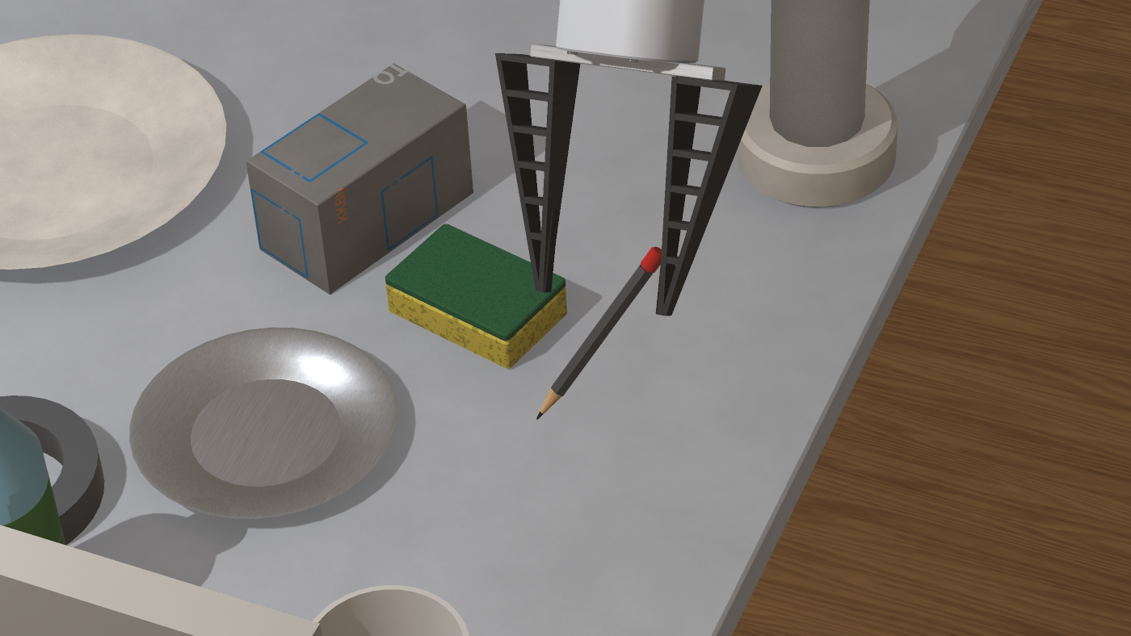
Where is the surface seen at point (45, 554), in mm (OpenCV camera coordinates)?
(-180, 82, 955)

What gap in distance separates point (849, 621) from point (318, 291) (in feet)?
3.468

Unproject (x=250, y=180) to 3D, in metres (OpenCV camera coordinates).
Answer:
(-0.194, -0.085, 1.702)

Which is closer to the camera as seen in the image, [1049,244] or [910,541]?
[910,541]

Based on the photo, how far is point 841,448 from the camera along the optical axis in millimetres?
2798

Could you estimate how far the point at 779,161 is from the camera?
173.3 centimetres

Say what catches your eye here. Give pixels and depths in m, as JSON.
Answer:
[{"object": "box", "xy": [360, 177], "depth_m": 1.677}, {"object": "plate", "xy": [263, 423], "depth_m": 1.624}]

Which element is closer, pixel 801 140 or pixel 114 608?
pixel 114 608

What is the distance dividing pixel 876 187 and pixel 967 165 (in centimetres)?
138.2

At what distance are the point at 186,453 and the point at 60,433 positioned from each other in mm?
73

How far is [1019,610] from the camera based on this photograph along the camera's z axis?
2.632m

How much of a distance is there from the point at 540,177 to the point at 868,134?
0.697 ft

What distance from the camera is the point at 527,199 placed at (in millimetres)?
1287

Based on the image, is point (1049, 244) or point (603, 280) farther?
point (1049, 244)

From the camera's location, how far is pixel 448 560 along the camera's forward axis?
1.545m

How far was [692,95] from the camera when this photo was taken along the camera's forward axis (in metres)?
1.238

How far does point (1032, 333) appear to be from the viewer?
2.908m

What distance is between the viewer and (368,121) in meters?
1.714
